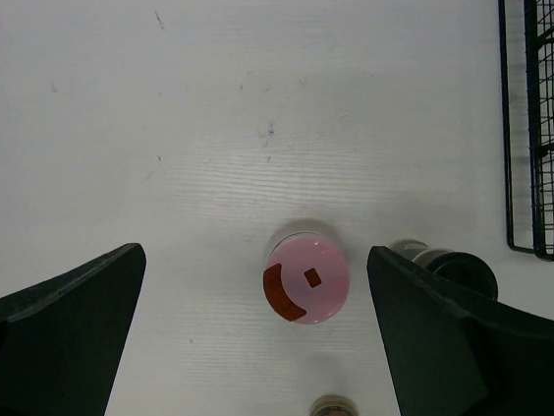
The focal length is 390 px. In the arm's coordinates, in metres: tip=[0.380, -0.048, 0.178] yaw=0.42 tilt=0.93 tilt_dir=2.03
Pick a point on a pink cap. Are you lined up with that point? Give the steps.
Pink cap: at (305, 275)
Going straight down, the gripper lands at: (274, 239)
Offset right in the image ≈ 0.022 m
Offset up in the image ≈ -0.015 m
Image right, in the arm's axes = (cos(yaw), sin(yaw)) = (cos(0.42), sin(0.42)) = (0.913, 0.408)
Image up, in the arm's axes = (-sin(yaw), cos(yaw)) = (-0.408, 0.913)
Move = offset right × image right + offset up × image up = 0.022 × (0.913, 0.408) + (-0.015) × (-0.408, 0.913) = (0.026, -0.005) m
Goal = tip + move = (0.380, -0.048) + (0.026, -0.005) = (0.406, -0.053) m
Length of the move = √(0.026² + (-0.005)²) = 0.026 m
Lined up (within 0.02 m)? 0.026 ≥ 0.02, so no
